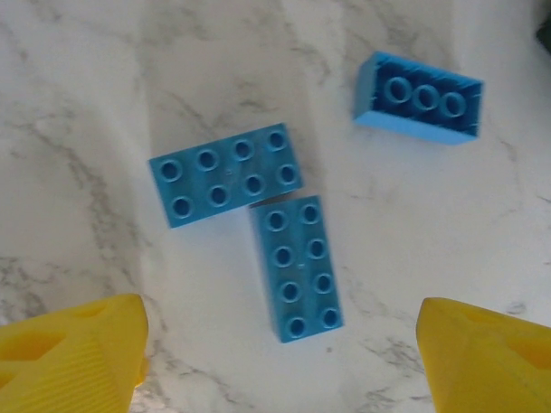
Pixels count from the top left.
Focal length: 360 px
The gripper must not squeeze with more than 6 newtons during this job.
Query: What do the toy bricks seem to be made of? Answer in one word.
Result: Plastic
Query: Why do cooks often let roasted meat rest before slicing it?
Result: Resting helps the meat keep more of its juices when it is cut.
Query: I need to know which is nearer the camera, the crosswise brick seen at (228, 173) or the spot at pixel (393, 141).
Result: crosswise brick seen at (228, 173)
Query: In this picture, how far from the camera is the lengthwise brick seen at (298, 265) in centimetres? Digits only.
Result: 16.2
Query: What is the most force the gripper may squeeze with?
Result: 6 newtons
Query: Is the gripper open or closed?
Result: It is open.
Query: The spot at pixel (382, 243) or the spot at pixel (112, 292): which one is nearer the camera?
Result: spot at pixel (112, 292)
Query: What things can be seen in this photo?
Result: Three blue toy bricks on a marble-patterned surface, two yellow gripper fingers, and part of a dark object at the edge.
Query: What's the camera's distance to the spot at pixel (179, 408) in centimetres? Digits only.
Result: 16.6
